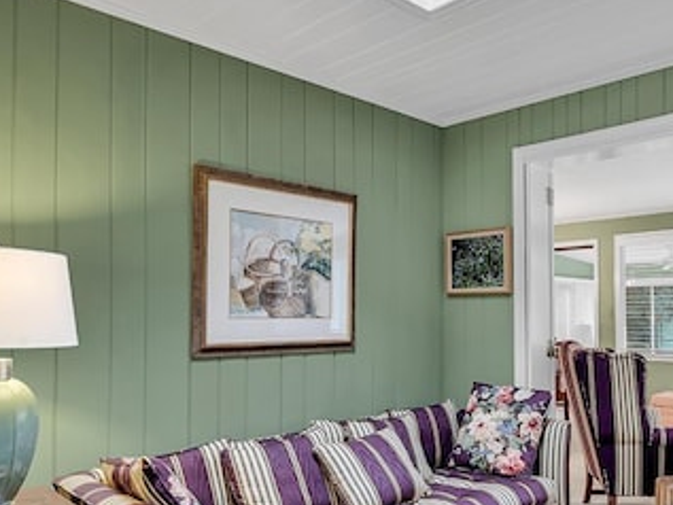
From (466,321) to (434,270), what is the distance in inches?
14.8

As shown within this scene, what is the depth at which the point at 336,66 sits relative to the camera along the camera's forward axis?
3.28 m

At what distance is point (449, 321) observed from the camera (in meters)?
4.01

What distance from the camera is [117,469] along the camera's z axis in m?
2.20

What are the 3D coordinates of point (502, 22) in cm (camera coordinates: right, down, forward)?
(71, -97, 274)

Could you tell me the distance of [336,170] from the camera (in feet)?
11.6

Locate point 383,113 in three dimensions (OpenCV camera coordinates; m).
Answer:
(0.29, -0.80, 3.81)

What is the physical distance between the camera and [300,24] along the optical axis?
9.33ft

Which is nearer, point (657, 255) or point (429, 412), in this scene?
point (429, 412)

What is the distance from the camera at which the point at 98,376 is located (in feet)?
8.59

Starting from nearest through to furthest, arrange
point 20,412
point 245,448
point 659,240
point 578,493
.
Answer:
point 20,412
point 245,448
point 578,493
point 659,240

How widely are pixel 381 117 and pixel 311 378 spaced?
5.07 ft

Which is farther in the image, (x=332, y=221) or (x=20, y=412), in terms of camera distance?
(x=332, y=221)

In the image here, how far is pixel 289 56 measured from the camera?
317 centimetres

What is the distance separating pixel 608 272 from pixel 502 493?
537 centimetres

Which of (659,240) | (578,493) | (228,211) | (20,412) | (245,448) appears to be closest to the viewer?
(20,412)

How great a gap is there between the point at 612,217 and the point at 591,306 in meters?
1.20

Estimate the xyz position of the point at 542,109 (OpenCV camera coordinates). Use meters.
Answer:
(1.18, -0.81, 3.62)

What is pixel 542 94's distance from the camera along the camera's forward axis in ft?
11.7

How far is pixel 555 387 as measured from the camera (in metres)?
3.76

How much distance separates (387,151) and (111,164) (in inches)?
63.6

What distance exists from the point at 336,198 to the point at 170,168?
91 centimetres

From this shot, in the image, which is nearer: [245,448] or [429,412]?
[245,448]
